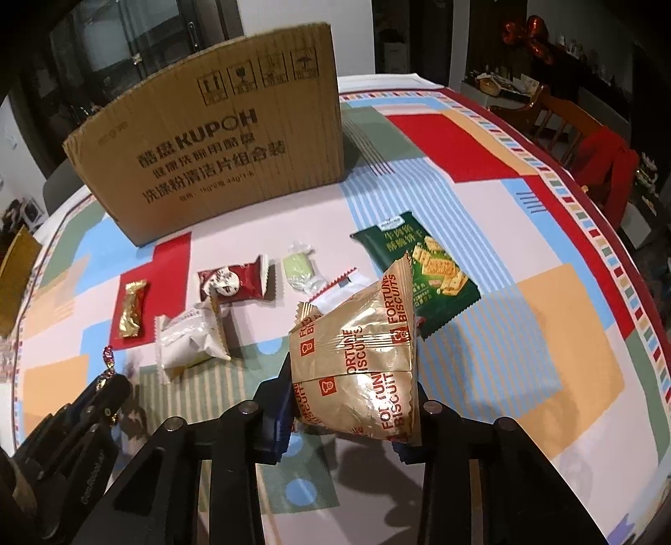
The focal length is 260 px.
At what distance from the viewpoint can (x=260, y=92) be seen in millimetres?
133

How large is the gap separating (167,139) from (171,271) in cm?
11.2

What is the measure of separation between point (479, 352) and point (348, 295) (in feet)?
0.300

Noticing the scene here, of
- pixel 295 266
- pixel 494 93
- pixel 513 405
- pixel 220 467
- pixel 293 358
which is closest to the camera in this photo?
pixel 220 467

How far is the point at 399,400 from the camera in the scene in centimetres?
6.9

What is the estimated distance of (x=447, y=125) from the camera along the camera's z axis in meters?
0.292

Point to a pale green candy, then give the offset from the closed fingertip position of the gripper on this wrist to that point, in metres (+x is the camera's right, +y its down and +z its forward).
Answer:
(300, 268), offset (-0.027, -0.050, 0.040)

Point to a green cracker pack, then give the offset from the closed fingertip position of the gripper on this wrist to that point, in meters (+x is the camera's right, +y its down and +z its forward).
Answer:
[427, 268], offset (0.056, -0.049, 0.031)

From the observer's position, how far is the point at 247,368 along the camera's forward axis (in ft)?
0.480

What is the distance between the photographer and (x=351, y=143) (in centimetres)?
26.8

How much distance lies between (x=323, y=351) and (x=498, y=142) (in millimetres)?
368

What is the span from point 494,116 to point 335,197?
1.214ft

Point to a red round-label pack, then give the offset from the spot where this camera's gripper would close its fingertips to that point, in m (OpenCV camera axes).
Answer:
[235,281], offset (-0.068, -0.041, 0.029)

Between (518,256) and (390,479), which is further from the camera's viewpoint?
(518,256)

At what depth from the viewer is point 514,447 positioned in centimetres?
5.2

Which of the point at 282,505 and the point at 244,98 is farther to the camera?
the point at 244,98

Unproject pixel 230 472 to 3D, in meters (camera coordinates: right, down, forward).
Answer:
(-0.027, 0.045, 0.047)

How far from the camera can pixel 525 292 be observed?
0.155 m

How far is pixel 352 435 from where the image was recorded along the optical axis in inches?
4.86

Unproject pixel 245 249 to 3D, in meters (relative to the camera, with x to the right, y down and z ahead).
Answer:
(-0.075, -0.031, 0.195)
